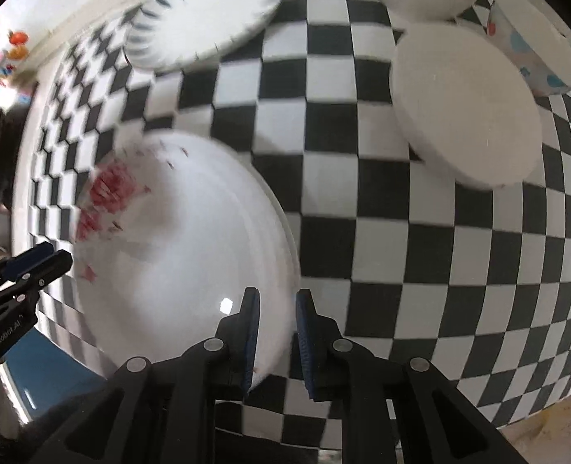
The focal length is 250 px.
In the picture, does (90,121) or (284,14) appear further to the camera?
(90,121)

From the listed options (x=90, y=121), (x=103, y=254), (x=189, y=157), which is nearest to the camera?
(x=189, y=157)

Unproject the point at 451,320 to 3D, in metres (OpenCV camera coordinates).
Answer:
(0.129, 0.068, 0.158)

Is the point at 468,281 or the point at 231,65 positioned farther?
the point at 231,65

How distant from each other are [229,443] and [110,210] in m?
0.25

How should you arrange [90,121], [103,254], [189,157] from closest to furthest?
[189,157] → [103,254] → [90,121]

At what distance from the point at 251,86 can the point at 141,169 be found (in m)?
0.11

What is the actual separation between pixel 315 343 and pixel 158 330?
0.14 m

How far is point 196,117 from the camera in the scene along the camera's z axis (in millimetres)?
186

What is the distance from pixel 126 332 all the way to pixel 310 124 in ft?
0.70

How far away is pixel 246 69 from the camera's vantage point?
6.98 inches

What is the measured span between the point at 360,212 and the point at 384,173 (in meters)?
0.03

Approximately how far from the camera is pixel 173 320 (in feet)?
0.54

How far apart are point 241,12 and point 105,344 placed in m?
0.32

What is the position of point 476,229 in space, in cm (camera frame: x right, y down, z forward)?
(14.4, -0.1, 15.3)

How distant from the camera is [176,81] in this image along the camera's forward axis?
18.9 centimetres

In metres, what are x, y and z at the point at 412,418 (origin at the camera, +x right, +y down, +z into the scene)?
(0.034, 0.050, 0.048)

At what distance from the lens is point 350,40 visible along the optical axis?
0.531 ft

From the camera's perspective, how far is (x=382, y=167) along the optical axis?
0.539 ft

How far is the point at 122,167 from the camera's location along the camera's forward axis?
0.14 m

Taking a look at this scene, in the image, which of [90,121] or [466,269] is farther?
[90,121]

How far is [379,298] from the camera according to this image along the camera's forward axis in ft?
0.55

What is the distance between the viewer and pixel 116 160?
14.0 cm
